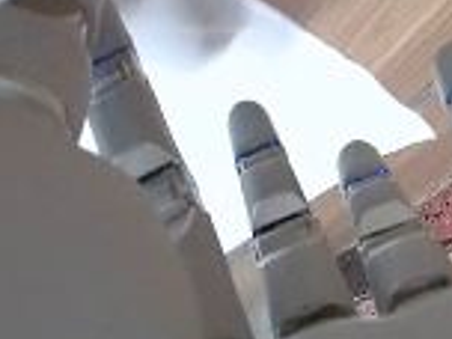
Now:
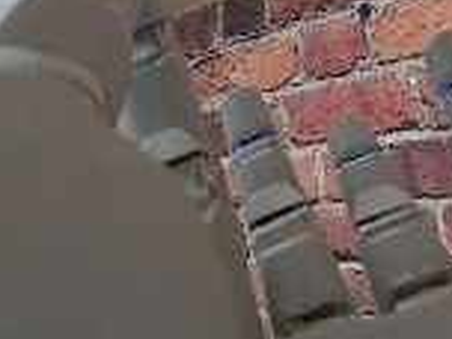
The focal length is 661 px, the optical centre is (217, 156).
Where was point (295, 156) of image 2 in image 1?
out of view
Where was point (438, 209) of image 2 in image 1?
out of view
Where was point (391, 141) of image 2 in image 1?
out of view
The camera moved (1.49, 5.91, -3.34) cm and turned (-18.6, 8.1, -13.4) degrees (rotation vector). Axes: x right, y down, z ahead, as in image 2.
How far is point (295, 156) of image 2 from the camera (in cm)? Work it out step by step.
Same point in image 1: out of view, so can't triangulate
Depth by eye: about 82.7 cm
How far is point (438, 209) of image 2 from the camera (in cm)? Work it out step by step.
Same point in image 1: out of view, so can't triangulate
Depth by eye: about 68.8 cm
